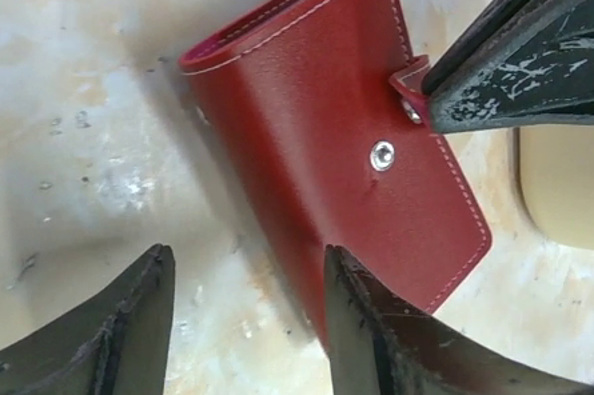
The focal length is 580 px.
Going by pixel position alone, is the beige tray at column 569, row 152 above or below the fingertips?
Above.

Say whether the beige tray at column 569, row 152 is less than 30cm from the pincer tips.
Yep.

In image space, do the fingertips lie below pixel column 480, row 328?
Nope.

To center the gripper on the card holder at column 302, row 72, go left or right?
right

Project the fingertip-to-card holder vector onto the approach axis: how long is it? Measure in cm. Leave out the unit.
3.5

